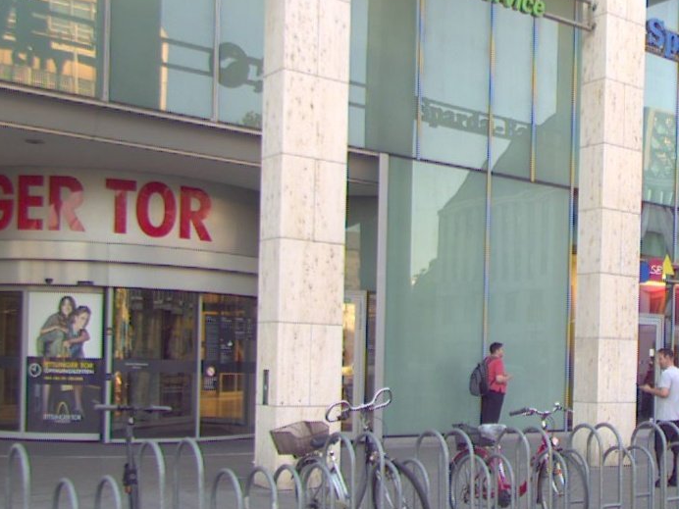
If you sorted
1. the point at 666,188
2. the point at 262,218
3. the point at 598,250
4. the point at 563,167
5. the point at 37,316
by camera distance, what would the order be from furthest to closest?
the point at 666,188 → the point at 563,167 → the point at 37,316 → the point at 598,250 → the point at 262,218

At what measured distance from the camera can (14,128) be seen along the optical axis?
1399 centimetres

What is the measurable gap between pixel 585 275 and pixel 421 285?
308 centimetres

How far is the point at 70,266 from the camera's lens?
16105 millimetres

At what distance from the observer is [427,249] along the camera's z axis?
53.3 ft

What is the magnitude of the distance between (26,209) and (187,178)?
2.42m

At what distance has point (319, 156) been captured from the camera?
11.5 m

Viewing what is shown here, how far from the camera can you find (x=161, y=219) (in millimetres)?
16168

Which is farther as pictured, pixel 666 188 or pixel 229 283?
pixel 666 188

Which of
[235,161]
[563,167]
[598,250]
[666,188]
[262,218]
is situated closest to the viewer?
[262,218]

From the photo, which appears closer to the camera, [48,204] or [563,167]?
[48,204]

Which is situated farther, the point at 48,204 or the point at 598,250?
the point at 48,204

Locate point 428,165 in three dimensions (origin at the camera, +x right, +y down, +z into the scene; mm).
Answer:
(1510, -1417, 16341)

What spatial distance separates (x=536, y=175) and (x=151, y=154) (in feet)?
21.8

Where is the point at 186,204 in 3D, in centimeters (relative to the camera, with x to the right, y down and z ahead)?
(-235, -73, 1634)

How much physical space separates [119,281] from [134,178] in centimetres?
158

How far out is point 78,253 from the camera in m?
15.9

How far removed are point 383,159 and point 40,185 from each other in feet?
17.1

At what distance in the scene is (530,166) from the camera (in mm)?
17486

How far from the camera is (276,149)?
1143cm

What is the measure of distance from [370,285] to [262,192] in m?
5.94

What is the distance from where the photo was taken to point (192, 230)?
644 inches

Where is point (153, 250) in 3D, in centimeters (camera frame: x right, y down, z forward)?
(-284, -2, 1611)
